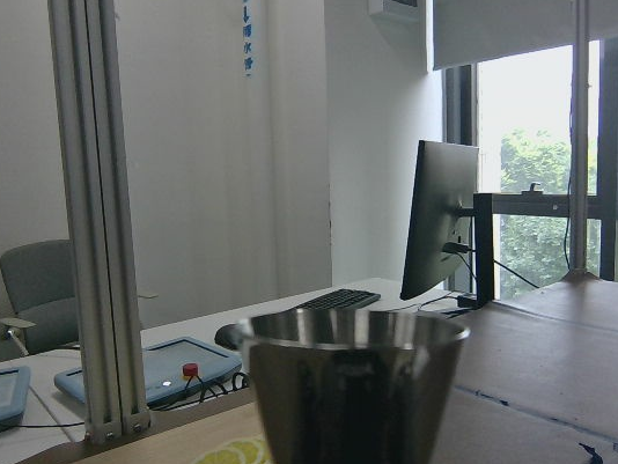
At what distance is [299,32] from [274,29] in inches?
7.00

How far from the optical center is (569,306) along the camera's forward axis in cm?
111.6

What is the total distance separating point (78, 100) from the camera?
1.813ft

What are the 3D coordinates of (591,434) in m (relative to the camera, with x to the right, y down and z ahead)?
(0.311, 0.223, 0.596)

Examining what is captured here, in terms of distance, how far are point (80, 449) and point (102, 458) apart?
0.055 metres

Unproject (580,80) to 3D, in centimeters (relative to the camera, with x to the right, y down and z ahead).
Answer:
(64.8, -36.2, 129.5)

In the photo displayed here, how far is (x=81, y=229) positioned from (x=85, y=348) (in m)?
0.130

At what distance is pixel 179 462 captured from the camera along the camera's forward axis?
52.6 centimetres

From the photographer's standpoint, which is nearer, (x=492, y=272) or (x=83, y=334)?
(x=83, y=334)

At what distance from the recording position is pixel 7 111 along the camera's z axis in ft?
7.251

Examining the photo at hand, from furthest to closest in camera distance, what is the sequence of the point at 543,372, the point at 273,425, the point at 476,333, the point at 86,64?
the point at 476,333
the point at 543,372
the point at 86,64
the point at 273,425

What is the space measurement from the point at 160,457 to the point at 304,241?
7.106ft

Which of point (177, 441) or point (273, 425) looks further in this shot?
point (177, 441)

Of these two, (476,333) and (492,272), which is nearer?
(476,333)

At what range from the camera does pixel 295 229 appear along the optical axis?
2730 mm

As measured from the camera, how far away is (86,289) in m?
0.572

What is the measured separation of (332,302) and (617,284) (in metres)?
0.705

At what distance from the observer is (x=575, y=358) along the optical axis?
82.2cm

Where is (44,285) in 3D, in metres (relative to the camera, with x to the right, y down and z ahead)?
(-1.062, 0.214, 2.141)

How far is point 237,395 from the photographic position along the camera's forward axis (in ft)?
2.362

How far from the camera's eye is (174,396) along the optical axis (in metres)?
0.916

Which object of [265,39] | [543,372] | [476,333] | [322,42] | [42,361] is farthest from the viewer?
[265,39]

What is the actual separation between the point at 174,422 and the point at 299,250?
2109mm
